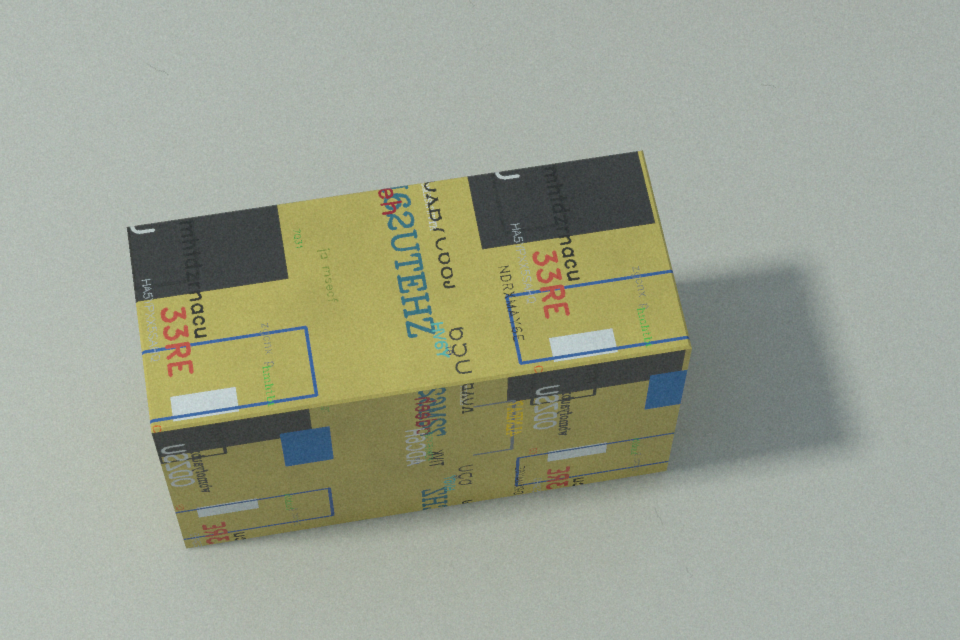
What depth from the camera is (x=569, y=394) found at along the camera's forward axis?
0.650 m

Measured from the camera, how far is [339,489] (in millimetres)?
682

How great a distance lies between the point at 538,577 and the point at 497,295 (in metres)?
0.106

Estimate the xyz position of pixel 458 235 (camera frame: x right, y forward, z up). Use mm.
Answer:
(-6, 652, 25)

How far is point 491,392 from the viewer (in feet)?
2.096

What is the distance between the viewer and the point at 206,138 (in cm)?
77.3

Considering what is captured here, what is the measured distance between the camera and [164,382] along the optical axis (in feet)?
2.065

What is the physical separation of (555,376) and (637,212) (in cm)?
5.8

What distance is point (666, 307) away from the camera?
0.642 meters

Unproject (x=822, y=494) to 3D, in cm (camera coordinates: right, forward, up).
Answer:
(11.0, 71.3, -5.6)

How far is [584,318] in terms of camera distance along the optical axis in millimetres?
640

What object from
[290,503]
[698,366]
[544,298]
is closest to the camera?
[544,298]

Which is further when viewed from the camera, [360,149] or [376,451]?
[360,149]

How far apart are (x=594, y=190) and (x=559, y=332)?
0.049 m

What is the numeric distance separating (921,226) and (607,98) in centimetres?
11.8

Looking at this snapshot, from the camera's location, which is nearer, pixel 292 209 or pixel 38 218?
pixel 292 209

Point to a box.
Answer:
(409,347)

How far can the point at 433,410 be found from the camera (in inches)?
25.31
